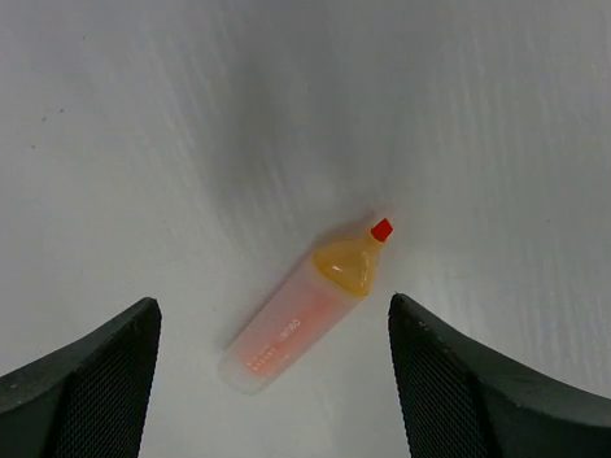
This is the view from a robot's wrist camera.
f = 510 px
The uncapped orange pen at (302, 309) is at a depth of 189 mm.
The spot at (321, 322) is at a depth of 191 mm.
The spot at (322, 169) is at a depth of 164 mm.
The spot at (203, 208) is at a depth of 182 mm.
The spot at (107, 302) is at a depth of 222 mm.
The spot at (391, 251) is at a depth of 175 mm.
